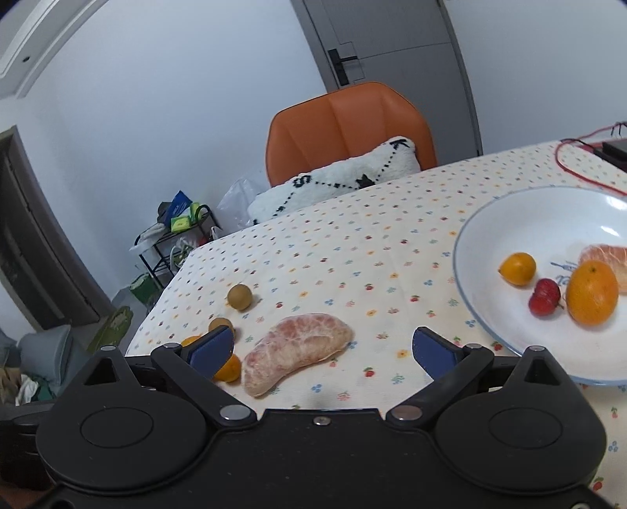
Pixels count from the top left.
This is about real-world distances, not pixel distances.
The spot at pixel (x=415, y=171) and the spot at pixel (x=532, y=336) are 2.1 feet apart.
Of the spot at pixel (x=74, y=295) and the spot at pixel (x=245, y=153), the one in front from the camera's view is the spot at pixel (x=245, y=153).
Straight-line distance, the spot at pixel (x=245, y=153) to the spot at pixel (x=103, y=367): 6.1 feet.
